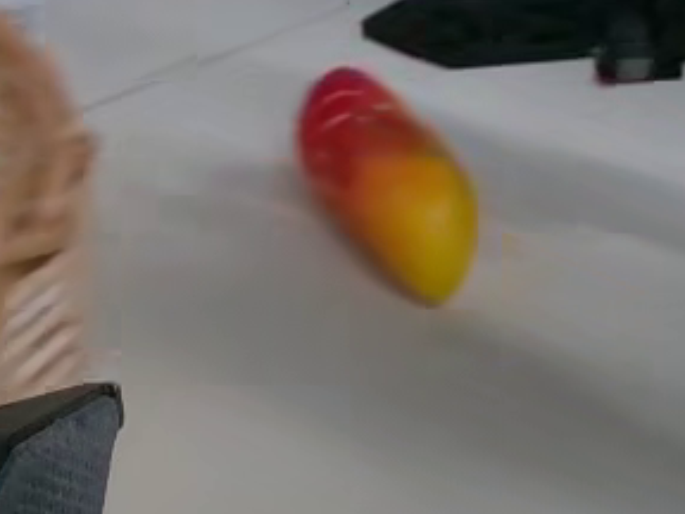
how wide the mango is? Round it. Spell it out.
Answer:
five centimetres
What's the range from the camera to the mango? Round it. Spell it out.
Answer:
thirty-two centimetres
